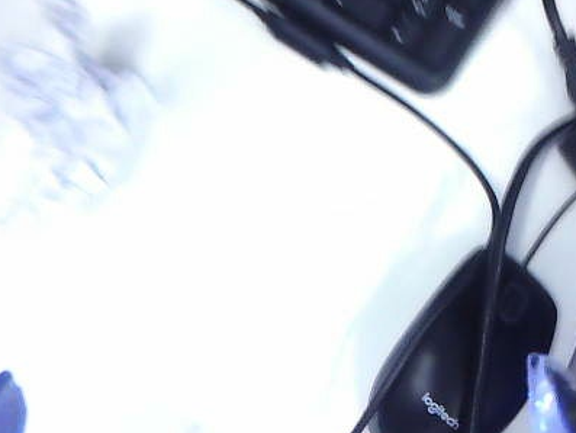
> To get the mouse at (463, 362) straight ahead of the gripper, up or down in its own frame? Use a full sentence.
To aim directly at the mouse at (463, 362), the end effector must shift, in its own frame, down.
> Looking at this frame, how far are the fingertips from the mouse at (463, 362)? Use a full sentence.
The mouse at (463, 362) is located 22 cm from the end effector's fingertips.
